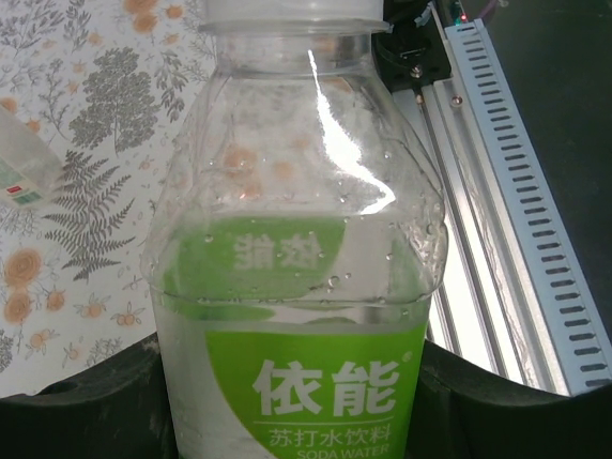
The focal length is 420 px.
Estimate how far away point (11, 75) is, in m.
0.52
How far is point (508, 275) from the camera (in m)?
0.35
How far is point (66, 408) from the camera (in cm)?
5.4
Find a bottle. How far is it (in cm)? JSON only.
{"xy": [294, 259], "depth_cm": 6.7}
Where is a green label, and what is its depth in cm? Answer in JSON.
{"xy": [325, 400], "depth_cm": 7.4}
